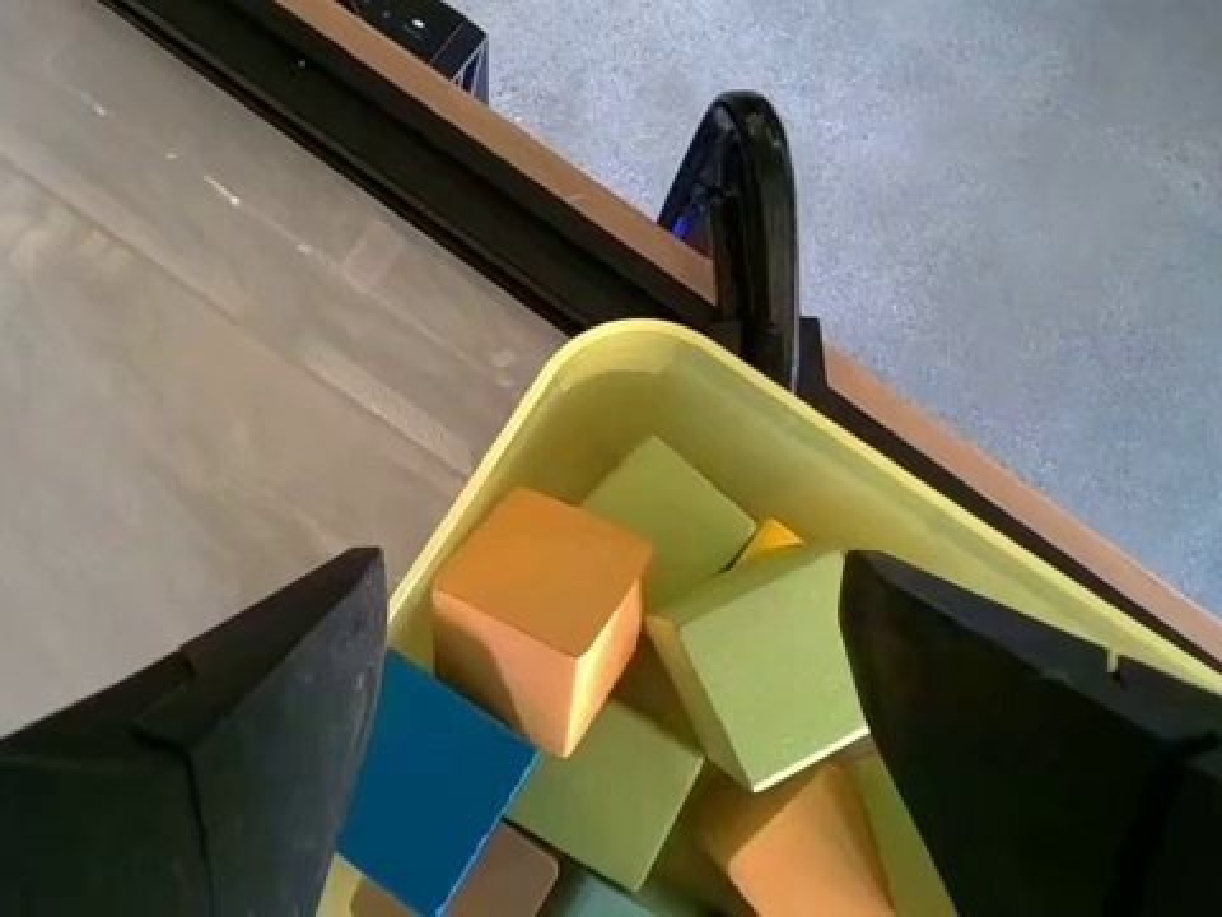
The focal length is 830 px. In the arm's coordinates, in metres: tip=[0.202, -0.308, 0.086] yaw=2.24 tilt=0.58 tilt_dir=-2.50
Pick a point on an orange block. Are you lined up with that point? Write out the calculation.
Orange block: at (538, 584)
Spot straight below the gripper: (587, 611)
Offset right in the image ≈ -0.008 m
Offset up in the image ≈ 0.005 m
Image right, in the arm's axes = (cos(yaw), sin(yaw)) = (cos(2.24), sin(2.24)) = (-0.620, 0.784)
Image up, in the arm's axes = (-sin(yaw), cos(yaw)) = (-0.784, -0.620)
Move = offset right · image right + offset up · image up = -0.008 · (-0.620, 0.784) + 0.005 · (-0.784, -0.620) = (0.001, -0.009) m
New position = tip + move = (0.202, -0.308) + (0.001, -0.009) = (0.203, -0.317) m
Distance to move = √(0.001² + (-0.009)²) = 0.009 m
Lined up (within 0.02 m)? 0.009 < 0.02, so yes
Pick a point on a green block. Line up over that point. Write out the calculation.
Green block: at (599, 801)
Spot straight below the gripper: (587, 611)
Offset right in the image ≈ 0.005 m
Offset up in the image ≈ -0.033 m
Image right, in the arm's axes = (cos(yaw), sin(yaw)) = (cos(2.24), sin(2.24)) = (-0.620, 0.784)
Image up, in the arm's axes = (-sin(yaw), cos(yaw)) = (-0.784, -0.620)
Move = offset right · image right + offset up · image up = 0.005 · (-0.620, 0.784) + (-0.033) · (-0.784, -0.620) = (0.023, 0.024) m
New position = tip + move = (0.202, -0.308) + (0.023, 0.024) = (0.225, -0.284) m
Distance to move = √(0.023² + 0.024²) = 0.033 m
Already lined up (within 0.02 m)? 0.033 ≥ 0.02, so no
